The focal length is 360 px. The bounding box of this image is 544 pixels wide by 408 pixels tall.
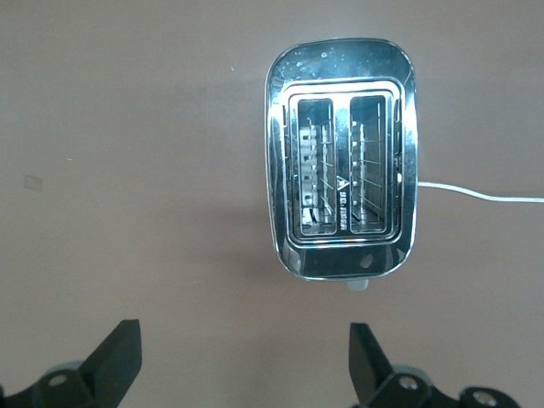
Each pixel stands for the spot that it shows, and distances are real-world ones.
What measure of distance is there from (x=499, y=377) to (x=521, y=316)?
0.111 m

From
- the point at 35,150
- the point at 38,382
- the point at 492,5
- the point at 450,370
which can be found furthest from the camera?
the point at 450,370

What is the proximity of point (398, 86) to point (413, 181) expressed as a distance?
0.315ft

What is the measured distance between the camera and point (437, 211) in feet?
1.794

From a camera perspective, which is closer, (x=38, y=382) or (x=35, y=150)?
(x=38, y=382)

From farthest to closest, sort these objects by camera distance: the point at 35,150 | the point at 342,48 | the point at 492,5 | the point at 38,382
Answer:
the point at 35,150 → the point at 492,5 → the point at 342,48 → the point at 38,382

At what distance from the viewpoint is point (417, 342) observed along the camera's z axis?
58.3 cm

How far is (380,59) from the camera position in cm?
34.1

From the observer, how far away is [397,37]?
507 mm

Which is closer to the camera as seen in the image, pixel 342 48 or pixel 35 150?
pixel 342 48

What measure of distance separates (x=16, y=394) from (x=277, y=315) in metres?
0.501

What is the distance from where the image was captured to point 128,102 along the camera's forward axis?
0.534m

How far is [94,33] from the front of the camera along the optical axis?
0.520m

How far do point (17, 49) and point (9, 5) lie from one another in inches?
2.43

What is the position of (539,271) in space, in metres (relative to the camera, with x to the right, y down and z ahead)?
(0.424, 0.107, 0.557)

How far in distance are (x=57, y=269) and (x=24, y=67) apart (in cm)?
32.0

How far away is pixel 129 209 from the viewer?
1.834 ft

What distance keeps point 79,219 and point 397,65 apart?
1.673 ft

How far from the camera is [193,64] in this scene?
0.522 m

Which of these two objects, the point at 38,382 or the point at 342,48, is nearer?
the point at 38,382

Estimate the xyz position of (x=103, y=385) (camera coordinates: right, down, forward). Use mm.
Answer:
(-56, 61, 118)

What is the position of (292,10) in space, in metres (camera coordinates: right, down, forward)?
(0.030, -0.279, 0.506)

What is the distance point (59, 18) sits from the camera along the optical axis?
0.518m
